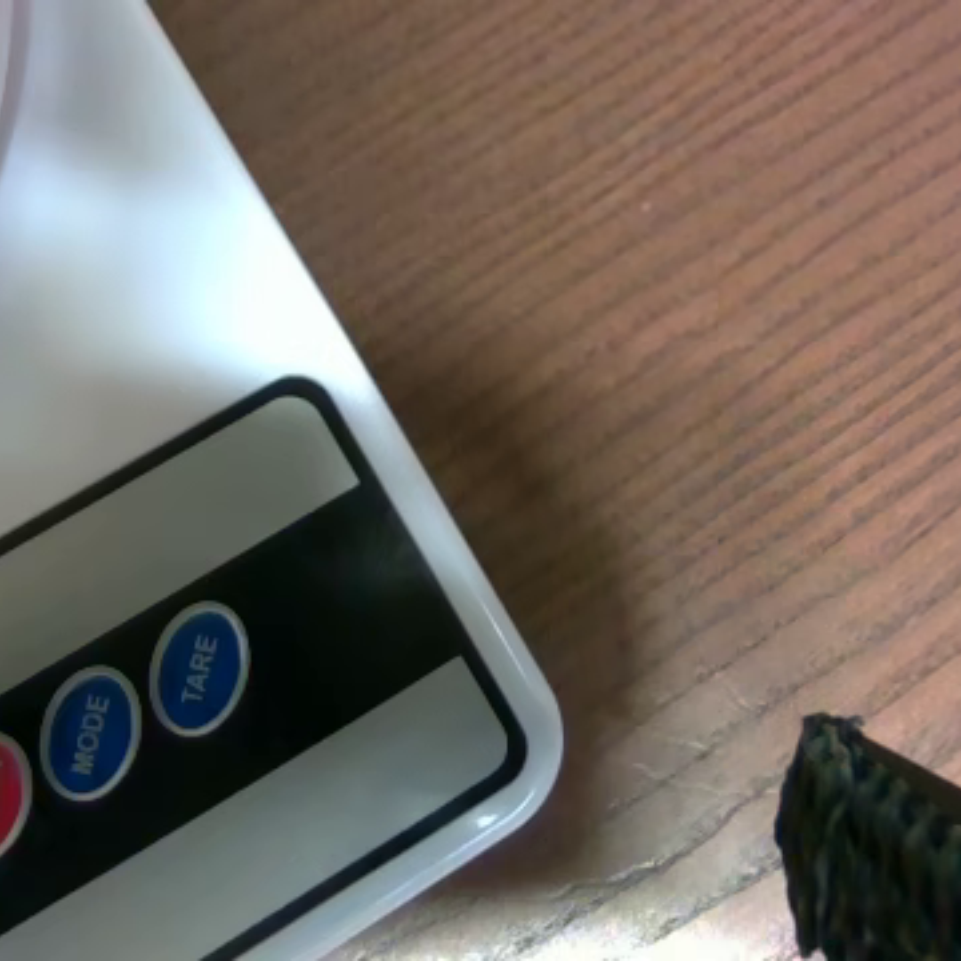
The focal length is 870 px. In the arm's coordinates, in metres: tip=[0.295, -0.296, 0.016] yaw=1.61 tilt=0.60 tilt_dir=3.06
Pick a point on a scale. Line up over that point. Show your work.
Scale: pixel (100, 561)
Going straight down, the gripper lands at: (368, 774)
Offset right in the image: about -0.031 m
Offset up in the image: about 0.024 m
Image right, in the arm's axes = (cos(yaw), sin(yaw)) = (cos(1.61), sin(1.61)) = (-0.039, 0.999)
Image up, in the arm's axes = (-sin(yaw), cos(yaw)) = (-0.999, -0.039)
Move = offset right * image right + offset up * image up = -0.031 * (-0.039, 0.999) + 0.024 * (-0.999, -0.039) = (-0.023, -0.032) m
New position = tip + move = (0.295, -0.296) + (-0.023, -0.032) = (0.272, -0.328) m
Distance to move = sqrt((-0.023)^2 + (-0.032)^2) = 0.039 m
Lined up already (within 0.02 m)? 0.039 >= 0.02, so no
